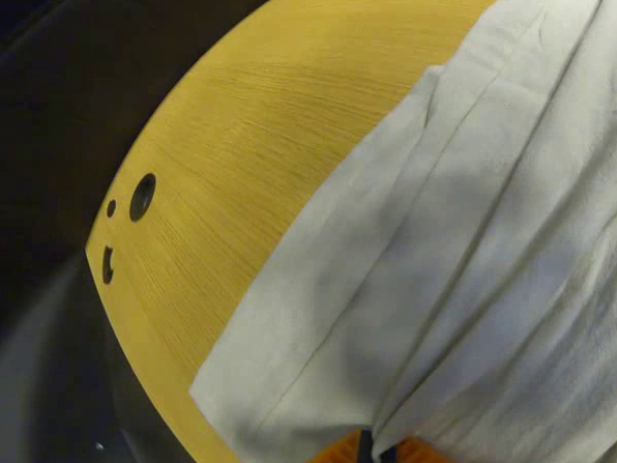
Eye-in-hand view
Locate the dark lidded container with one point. I don't see a dark lidded container.
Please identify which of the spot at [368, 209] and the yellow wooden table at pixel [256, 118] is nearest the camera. Closer: the spot at [368, 209]
